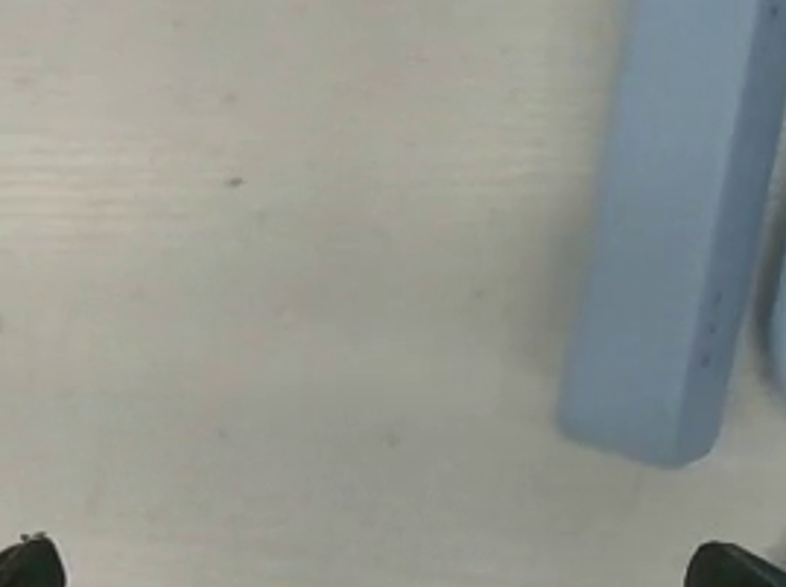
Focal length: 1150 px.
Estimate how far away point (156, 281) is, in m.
0.293
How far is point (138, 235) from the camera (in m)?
0.291
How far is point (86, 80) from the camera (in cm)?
28.8
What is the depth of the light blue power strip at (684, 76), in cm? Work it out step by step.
Physical size ≈ 3.6 cm
Edge pixels: (620, 65), (784, 94)
Apparent size = √((784 - 620)² + (94 - 65)²) = 167 px
Depth = focal length × physical size / apparent size = 1150 × 3.6 / 167 = 24.8 cm
